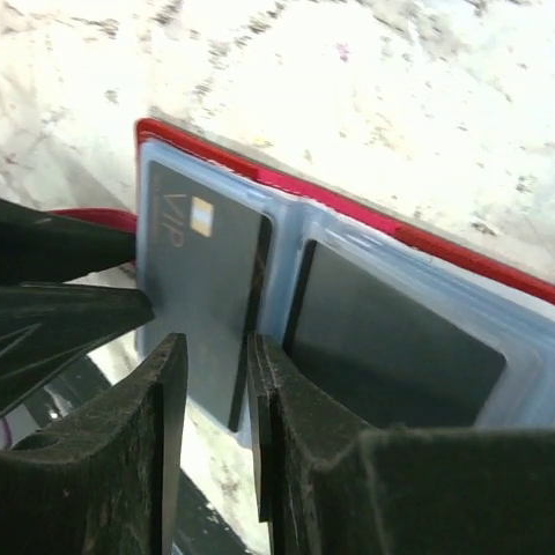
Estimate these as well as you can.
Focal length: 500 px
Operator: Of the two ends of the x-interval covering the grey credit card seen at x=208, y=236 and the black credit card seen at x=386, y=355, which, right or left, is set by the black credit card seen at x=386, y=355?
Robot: right
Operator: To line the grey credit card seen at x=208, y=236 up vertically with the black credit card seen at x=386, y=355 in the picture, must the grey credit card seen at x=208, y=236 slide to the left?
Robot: no
